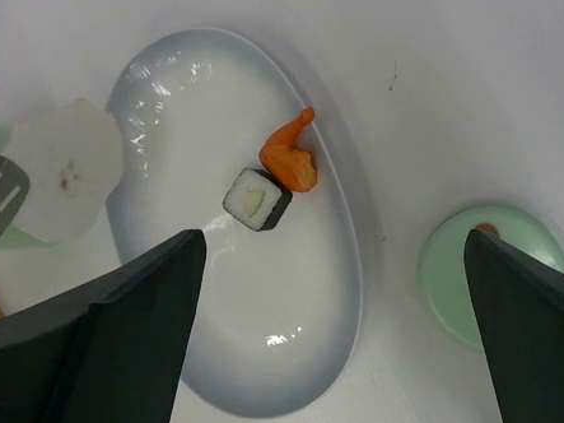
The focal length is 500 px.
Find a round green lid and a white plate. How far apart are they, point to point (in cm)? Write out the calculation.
Round green lid: at (442, 277), depth ≈ 36.3 cm
White plate: at (199, 101), depth ≈ 42.6 cm
Gap in the image plane ≈ 23.8 cm
Depth gap = 42.6 - 36.3 = 6.3 cm
Straight-line distance = √(gap in the image plane² + depth gap²) = √(23.8² + 6.3²) = 24.6 cm
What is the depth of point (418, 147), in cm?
39.4
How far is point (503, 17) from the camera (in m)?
0.389
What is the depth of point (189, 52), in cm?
41.7
